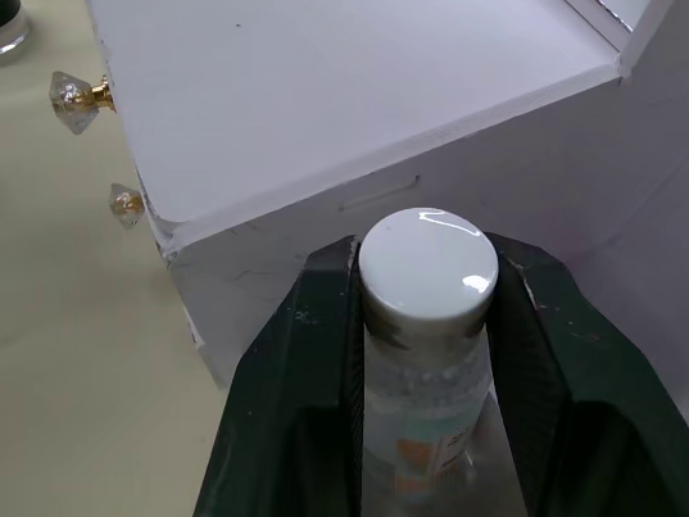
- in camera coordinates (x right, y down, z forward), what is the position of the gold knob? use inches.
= -3.5, -1.2, 5.8
